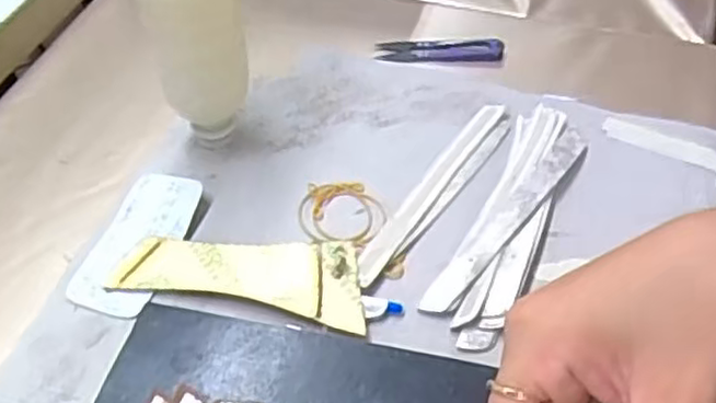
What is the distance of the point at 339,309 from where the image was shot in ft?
1.437

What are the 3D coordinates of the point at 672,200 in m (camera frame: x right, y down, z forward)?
(0.212, 0.000, 0.504)

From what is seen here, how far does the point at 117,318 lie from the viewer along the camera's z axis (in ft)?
1.453

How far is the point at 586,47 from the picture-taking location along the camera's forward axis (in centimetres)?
60.6

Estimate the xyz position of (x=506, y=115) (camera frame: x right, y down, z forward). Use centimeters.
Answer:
(10.9, -6.3, 54.8)

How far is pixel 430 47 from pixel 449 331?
25.9cm

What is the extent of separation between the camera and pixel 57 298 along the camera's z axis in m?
0.453

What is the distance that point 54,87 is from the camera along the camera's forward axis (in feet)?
1.893

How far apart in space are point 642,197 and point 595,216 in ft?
0.126

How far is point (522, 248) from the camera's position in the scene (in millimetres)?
463

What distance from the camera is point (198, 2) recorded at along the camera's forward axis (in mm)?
436

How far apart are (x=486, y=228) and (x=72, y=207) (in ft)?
0.905

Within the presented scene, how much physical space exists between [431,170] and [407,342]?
0.137 metres

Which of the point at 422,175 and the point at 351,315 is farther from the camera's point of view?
the point at 422,175

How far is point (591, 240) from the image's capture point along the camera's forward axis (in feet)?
1.583

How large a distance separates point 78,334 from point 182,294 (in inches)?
2.49

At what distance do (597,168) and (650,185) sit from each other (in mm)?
37

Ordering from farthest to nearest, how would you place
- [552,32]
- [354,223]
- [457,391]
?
[552,32] → [354,223] → [457,391]

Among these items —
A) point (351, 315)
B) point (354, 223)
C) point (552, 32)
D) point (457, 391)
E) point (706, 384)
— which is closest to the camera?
point (706, 384)

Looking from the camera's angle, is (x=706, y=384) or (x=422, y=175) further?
(x=422, y=175)

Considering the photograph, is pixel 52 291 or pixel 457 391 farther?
pixel 52 291

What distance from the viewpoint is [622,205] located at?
19.68 inches

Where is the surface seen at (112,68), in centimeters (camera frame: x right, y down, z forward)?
(-19.0, -10.3, 57.9)
